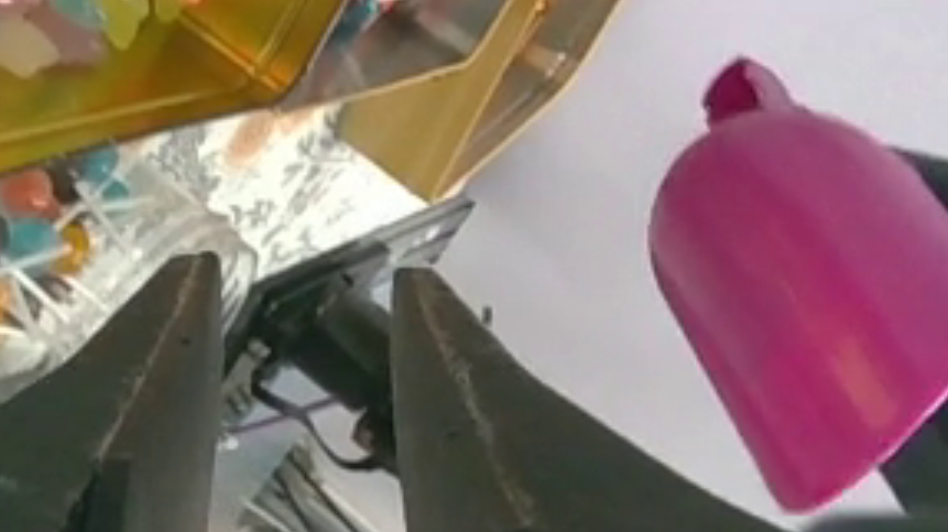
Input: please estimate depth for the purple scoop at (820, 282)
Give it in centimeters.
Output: Maybe 26.2cm.
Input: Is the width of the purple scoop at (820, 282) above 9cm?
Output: no
